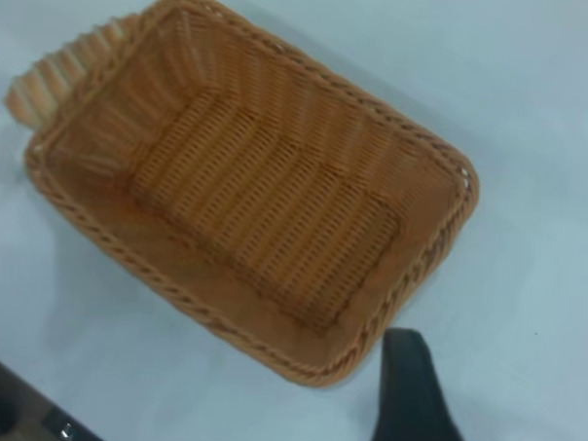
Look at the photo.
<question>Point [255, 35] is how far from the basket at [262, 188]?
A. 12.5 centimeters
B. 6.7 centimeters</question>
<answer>A</answer>
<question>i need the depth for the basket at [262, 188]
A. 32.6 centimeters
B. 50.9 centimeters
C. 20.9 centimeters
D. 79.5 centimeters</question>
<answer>B</answer>
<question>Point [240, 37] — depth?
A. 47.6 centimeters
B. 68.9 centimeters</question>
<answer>A</answer>
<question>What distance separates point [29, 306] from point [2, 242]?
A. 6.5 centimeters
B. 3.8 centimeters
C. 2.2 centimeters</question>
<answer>A</answer>
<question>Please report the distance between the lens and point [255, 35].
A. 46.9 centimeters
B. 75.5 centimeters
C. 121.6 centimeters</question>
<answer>A</answer>
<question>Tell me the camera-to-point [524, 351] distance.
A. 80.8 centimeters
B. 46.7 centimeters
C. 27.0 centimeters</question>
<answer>B</answer>
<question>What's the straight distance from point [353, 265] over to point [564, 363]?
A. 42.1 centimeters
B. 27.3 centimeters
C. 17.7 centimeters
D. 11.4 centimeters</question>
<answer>C</answer>
